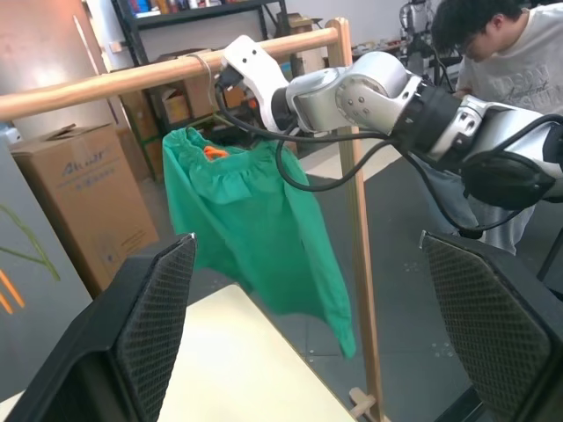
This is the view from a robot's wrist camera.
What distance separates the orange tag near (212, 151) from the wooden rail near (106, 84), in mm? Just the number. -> 161
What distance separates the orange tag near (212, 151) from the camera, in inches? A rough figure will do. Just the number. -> 18
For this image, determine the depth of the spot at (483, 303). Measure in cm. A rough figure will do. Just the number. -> 8
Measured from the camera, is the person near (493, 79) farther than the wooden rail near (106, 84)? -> yes
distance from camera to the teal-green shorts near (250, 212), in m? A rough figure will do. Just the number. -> 0.46
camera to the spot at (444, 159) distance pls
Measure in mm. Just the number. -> 306
